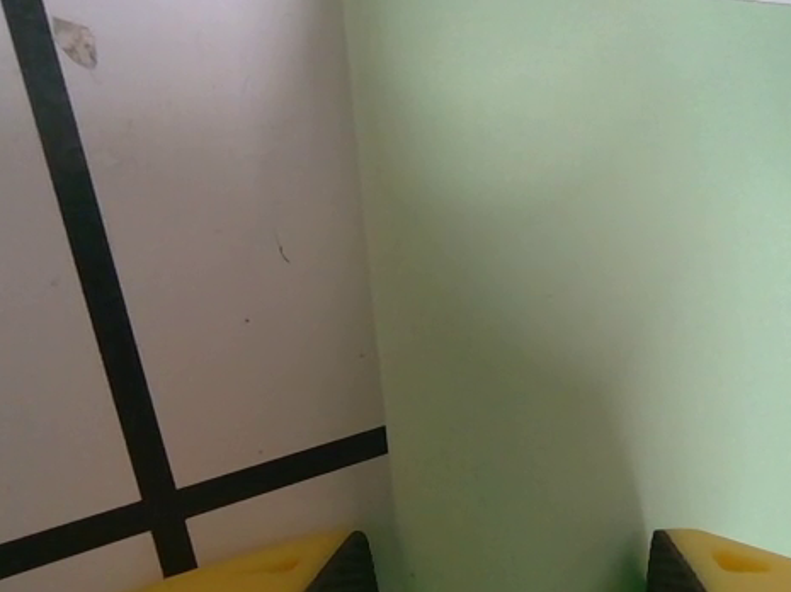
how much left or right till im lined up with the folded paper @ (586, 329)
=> right: 12 mm
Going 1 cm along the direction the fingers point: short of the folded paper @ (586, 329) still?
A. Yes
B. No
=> A.
